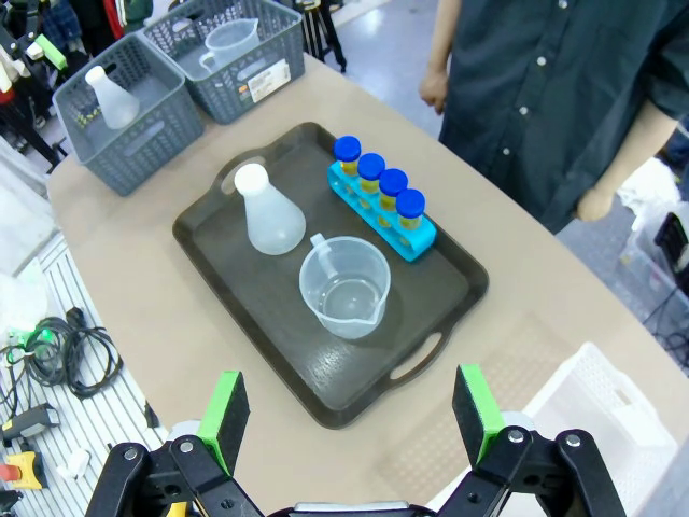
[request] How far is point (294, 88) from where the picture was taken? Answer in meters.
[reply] 0.680 meters.
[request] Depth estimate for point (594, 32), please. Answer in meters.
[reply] Maybe 0.372 meters.
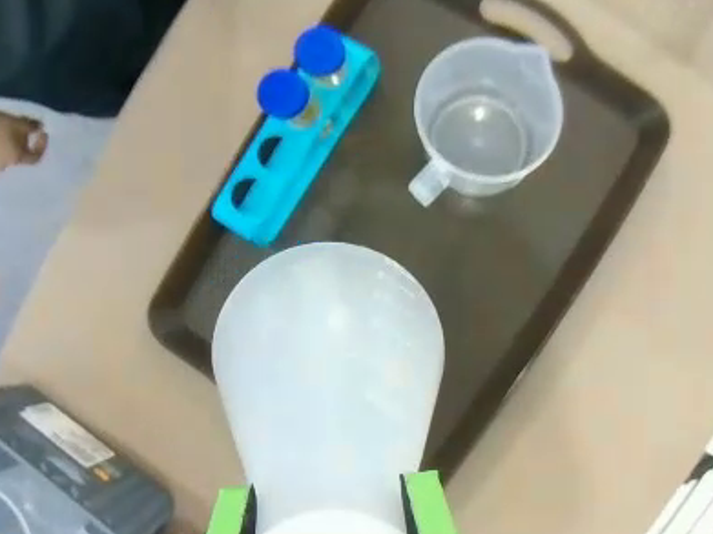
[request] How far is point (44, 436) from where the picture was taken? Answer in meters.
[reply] 0.503 meters.
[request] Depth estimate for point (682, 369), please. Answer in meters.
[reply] Maybe 0.511 meters.
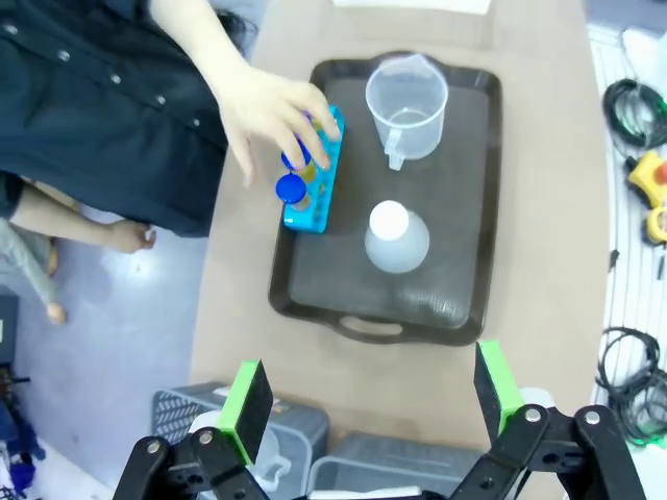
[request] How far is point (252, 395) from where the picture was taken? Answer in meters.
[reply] 0.125 meters.
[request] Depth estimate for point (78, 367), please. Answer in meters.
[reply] Maybe 1.737 meters.
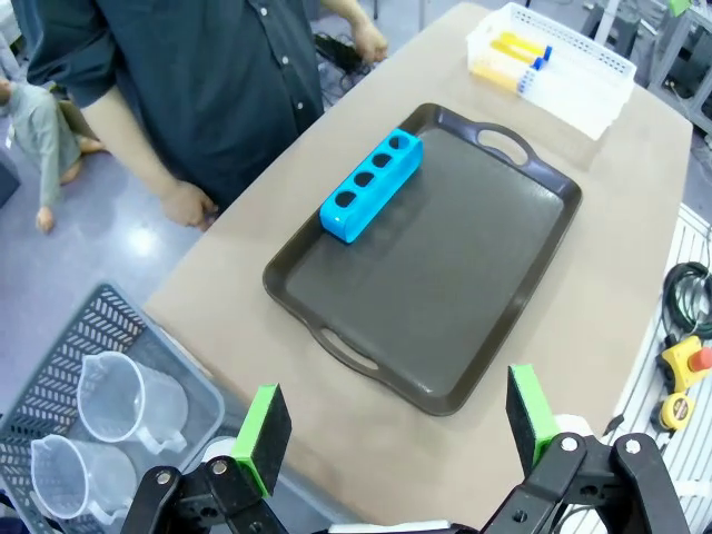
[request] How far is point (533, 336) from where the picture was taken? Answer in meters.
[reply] 0.472 meters.
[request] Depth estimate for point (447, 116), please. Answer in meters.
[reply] Maybe 0.595 meters.
